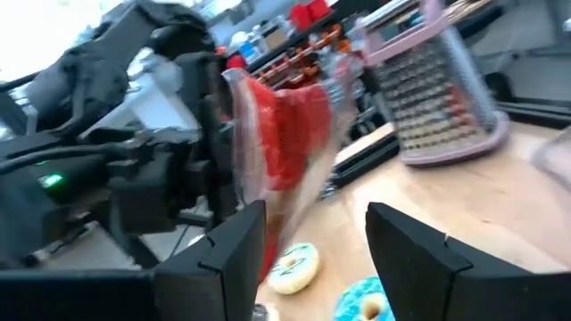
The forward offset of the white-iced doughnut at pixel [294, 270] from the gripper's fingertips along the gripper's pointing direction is 225 millimetres.
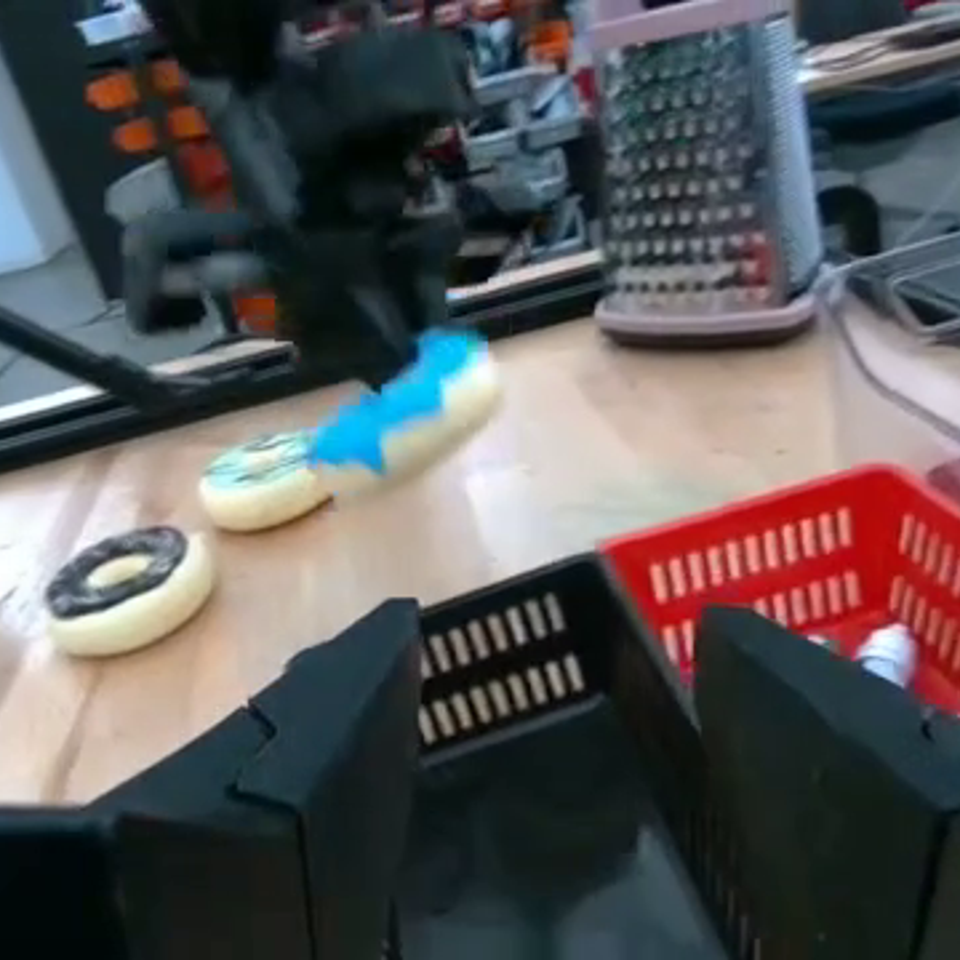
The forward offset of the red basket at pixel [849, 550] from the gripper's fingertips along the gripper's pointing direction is 186 millimetres.
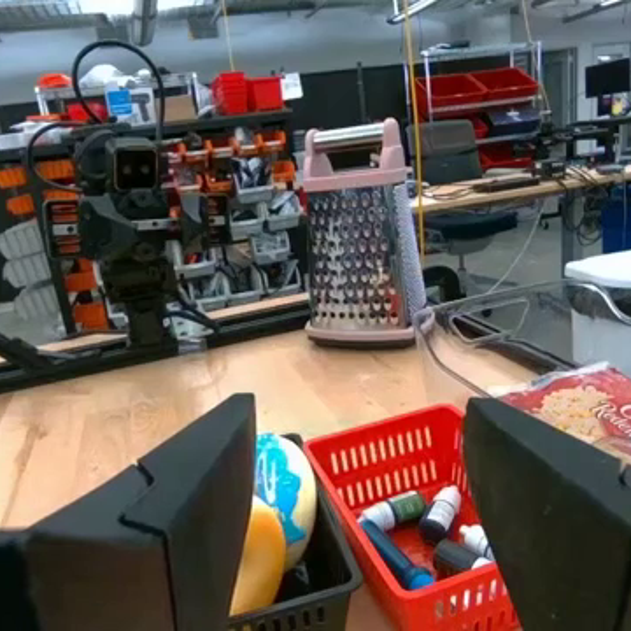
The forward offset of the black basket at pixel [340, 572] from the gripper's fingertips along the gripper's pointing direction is 120 millimetres.
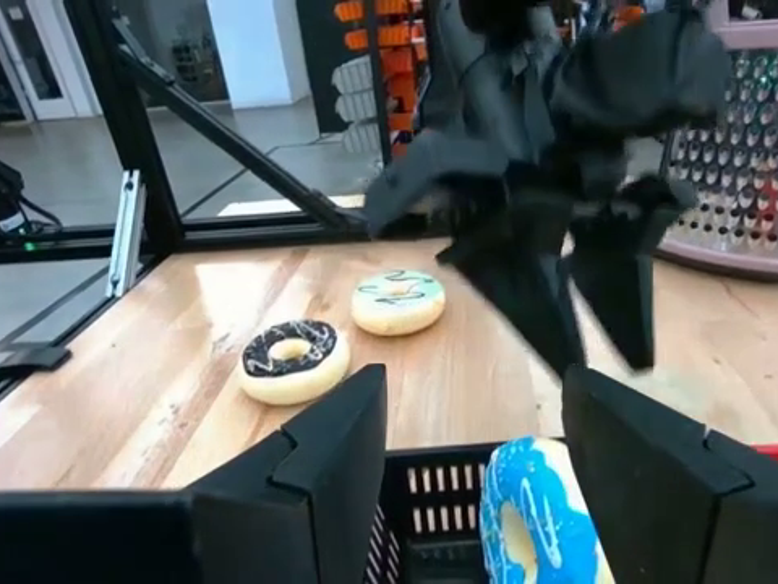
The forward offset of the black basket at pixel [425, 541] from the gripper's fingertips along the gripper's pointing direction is 108 millimetres.
